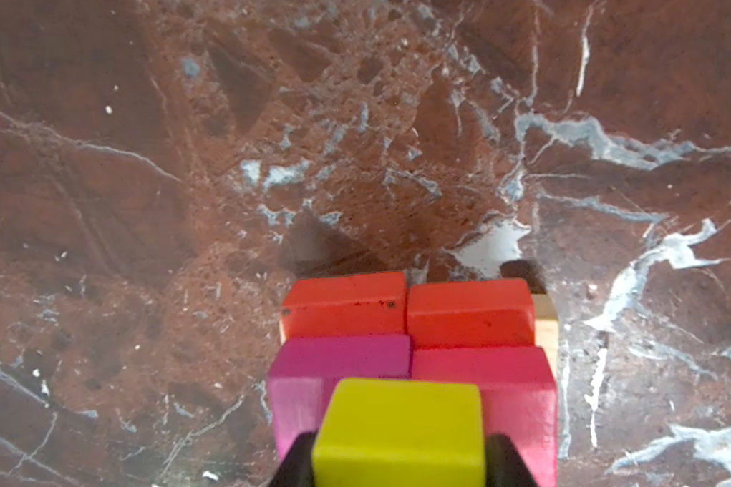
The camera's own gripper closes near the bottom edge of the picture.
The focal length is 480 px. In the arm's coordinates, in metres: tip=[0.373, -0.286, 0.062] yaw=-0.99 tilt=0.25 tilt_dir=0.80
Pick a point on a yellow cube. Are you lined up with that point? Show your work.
Yellow cube: at (399, 477)
Spot straight below the gripper: (405, 469)
Offset right in the picture ≈ 0.000 m
Offset up in the picture ≈ 0.009 m
Picture right, in the arm's axes = (cos(yaw), sin(yaw)) = (cos(-0.99), sin(-0.99)) = (0.549, -0.836)
Picture up, in the arm's axes = (-sin(yaw), cos(yaw)) = (0.836, 0.549)
Move = offset right × picture right + offset up × picture up = 0.000 × (0.549, -0.836) + 0.009 × (0.836, 0.549) = (0.008, 0.005) m
Target = tip + move = (0.373, -0.286) + (0.008, 0.005) = (0.381, -0.281) m
Distance to move = √(0.008² + 0.005²) = 0.009 m
Lined up (within 0.02 m)? 0.009 < 0.02, so yes
